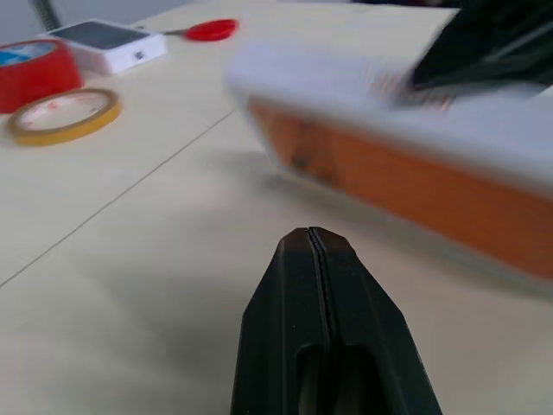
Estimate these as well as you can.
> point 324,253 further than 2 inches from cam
Yes.
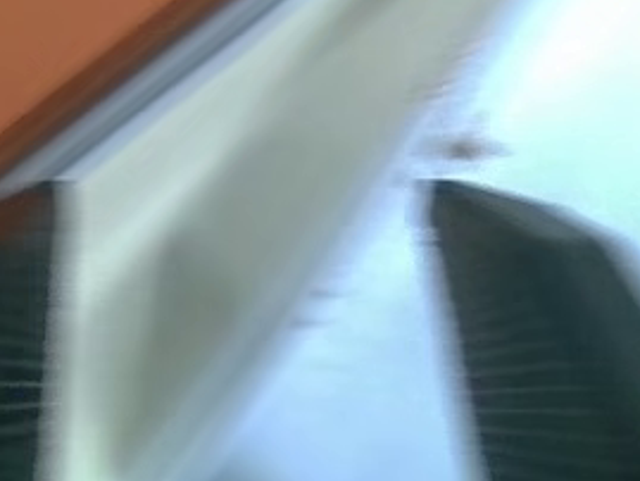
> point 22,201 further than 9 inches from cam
No.
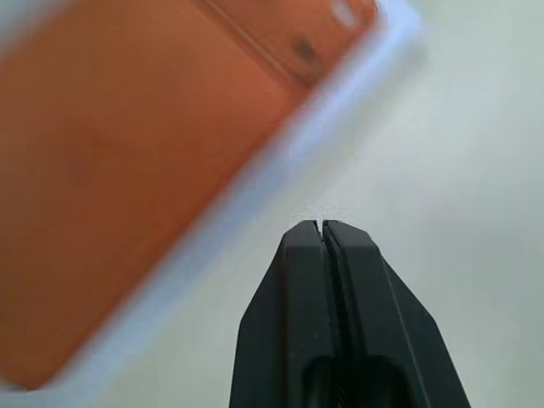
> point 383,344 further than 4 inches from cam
No.
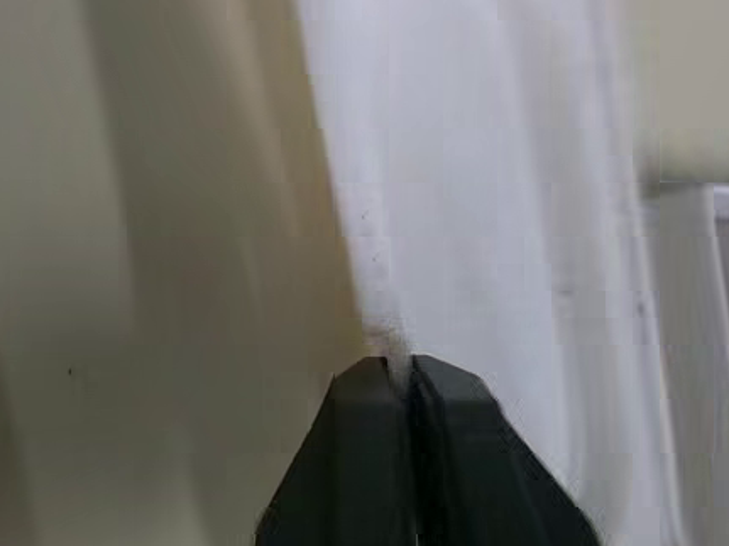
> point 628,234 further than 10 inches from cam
No.
